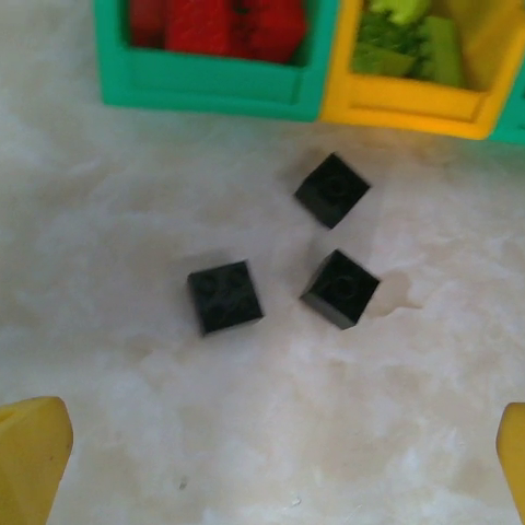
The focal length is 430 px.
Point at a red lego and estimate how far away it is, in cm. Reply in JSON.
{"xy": [198, 27], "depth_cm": 22.6}
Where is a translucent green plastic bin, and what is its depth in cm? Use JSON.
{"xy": [152, 79], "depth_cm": 22.1}
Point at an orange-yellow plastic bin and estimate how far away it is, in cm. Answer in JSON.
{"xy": [496, 27], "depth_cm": 26.8}
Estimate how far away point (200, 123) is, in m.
0.266
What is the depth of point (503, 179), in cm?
32.1
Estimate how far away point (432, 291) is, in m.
0.276
